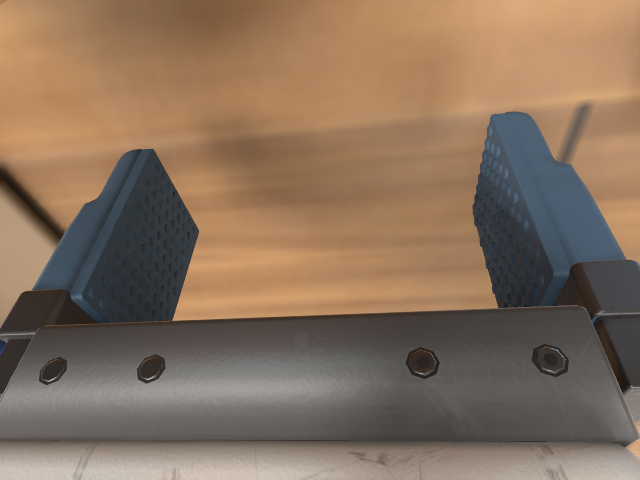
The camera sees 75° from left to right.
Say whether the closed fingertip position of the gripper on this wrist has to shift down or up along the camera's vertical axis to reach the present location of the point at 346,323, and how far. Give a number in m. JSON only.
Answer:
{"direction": "down", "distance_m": 0.032}

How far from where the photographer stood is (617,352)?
65mm

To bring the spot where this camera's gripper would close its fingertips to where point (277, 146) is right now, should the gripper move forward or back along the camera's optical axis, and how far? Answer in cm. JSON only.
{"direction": "forward", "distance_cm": 3.5}

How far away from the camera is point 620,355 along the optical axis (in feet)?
0.213

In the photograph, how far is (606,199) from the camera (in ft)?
0.591

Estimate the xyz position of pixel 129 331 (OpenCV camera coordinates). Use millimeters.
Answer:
(-33, 16, 73)

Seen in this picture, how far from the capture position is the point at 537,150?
0.097 metres

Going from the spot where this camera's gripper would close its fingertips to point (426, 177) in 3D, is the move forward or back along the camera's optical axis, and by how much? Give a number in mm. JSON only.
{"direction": "forward", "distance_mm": 45}

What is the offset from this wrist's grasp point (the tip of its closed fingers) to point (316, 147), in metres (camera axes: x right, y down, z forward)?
(-0.002, -0.018, 0.035)

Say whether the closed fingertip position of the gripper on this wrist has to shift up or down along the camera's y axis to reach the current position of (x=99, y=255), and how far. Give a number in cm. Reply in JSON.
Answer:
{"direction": "down", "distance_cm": 2.2}

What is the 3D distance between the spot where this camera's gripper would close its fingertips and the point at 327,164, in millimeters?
43

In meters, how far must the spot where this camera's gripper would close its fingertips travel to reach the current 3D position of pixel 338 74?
0.040

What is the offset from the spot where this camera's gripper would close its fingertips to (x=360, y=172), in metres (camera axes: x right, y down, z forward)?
(0.016, -0.010, 0.044)

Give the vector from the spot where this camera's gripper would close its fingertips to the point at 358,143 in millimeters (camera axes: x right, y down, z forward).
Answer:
(15, -20, 33)

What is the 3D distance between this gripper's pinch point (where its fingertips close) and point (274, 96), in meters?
0.042

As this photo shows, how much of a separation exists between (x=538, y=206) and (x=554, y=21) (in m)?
0.075

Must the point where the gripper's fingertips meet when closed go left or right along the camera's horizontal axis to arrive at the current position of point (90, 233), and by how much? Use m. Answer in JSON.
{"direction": "left", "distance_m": 0.056}

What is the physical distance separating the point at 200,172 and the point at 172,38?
2.24 inches

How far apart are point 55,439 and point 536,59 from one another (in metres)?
0.159

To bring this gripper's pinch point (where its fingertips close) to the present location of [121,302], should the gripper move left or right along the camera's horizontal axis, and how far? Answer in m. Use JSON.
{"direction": "left", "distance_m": 0.050}
